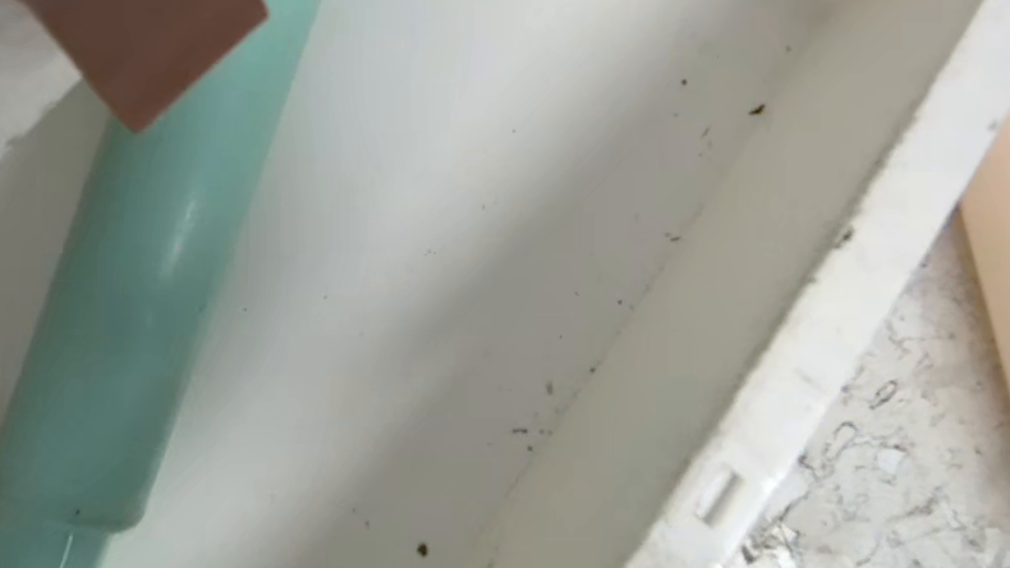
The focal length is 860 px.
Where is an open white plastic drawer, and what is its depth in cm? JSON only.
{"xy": [908, 243], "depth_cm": 13.5}
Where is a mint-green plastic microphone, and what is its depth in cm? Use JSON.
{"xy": [138, 243], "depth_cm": 16.2}
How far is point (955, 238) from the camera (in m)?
0.220
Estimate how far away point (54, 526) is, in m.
0.164
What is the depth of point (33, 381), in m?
0.164
